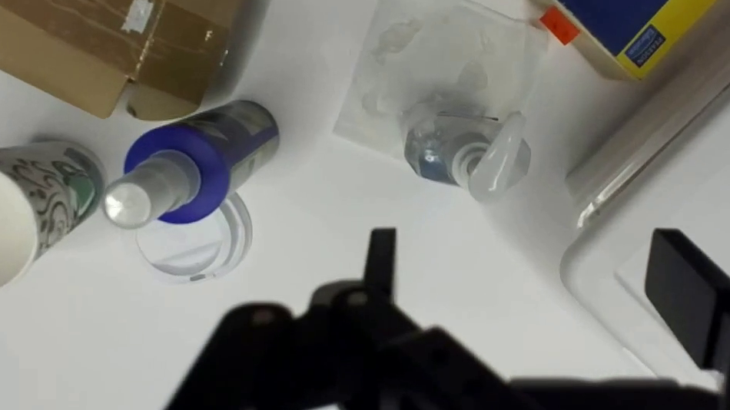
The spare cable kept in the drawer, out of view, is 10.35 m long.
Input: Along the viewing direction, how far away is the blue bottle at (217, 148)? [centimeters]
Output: 28.8 centimeters
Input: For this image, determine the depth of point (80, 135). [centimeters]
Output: 41.8 centimeters
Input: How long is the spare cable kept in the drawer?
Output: 10.35 m
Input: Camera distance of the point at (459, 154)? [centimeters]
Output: 27.7 centimeters
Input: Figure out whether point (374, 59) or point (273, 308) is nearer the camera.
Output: point (273, 308)
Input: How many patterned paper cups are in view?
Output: One
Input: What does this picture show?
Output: A white surface seen from above holds a patterned paper cup, a bottle with a blue-purple band, a clear pump bottle, a clear plastic bag and some boxes, with dark gripper parts at the bottom.
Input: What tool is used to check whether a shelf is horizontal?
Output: A spirit level
